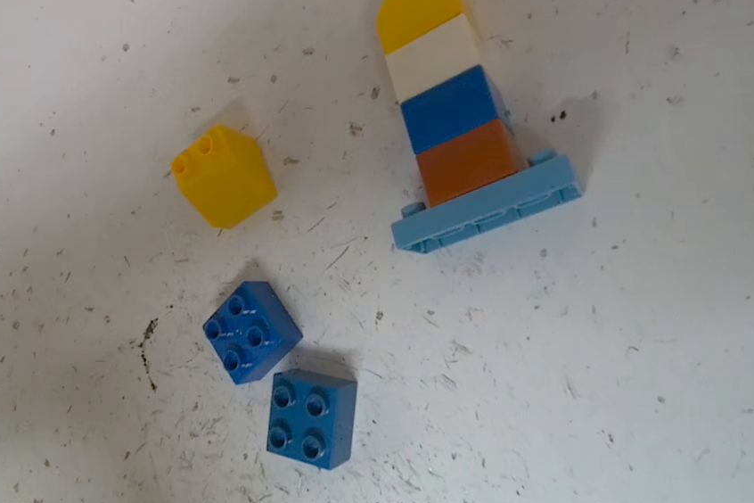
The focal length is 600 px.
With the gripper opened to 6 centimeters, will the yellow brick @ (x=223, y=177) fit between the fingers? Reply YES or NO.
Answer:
YES
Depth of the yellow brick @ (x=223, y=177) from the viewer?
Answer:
10.6 inches, roughly.
